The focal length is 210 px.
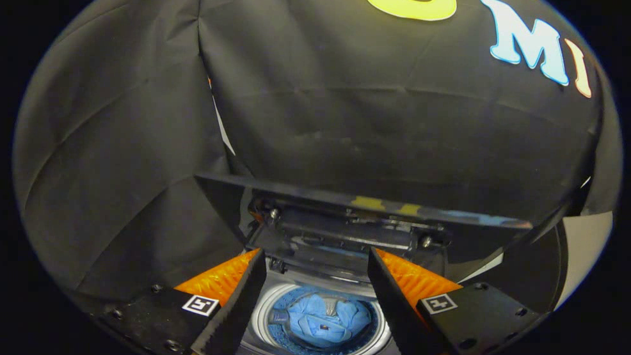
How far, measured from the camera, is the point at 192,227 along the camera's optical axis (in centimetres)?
62.4

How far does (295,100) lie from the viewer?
588 mm

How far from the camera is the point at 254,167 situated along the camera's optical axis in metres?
0.78

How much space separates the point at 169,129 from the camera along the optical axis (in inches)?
18.27

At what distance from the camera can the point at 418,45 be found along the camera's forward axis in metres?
0.41

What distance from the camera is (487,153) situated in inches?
21.58

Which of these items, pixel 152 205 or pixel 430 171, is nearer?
pixel 152 205

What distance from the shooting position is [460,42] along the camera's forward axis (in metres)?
0.35

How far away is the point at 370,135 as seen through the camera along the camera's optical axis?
0.64 meters

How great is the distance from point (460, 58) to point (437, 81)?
0.421 feet

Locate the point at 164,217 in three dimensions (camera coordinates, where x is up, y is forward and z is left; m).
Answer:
(-0.159, 0.524, 0.493)

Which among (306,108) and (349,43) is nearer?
(349,43)

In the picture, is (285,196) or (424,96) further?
(424,96)

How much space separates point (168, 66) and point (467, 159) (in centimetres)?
102.7

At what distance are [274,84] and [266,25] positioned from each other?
0.22m

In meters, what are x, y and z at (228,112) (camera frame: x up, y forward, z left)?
(0.242, 0.603, 0.289)

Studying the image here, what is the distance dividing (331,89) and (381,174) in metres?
0.38

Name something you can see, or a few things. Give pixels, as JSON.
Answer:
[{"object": "raised dark glossy lid", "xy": [353, 215]}]
